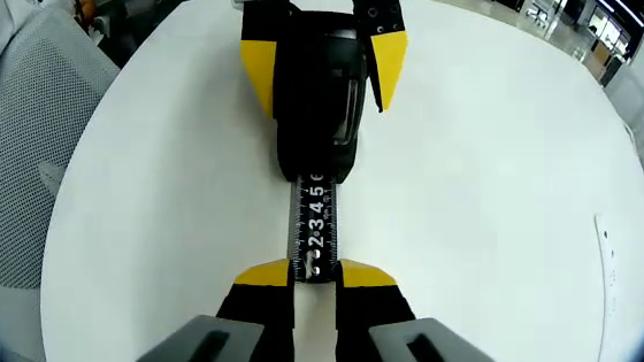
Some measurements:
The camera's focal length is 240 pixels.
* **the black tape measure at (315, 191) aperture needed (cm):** 2.3
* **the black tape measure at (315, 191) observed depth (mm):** 133
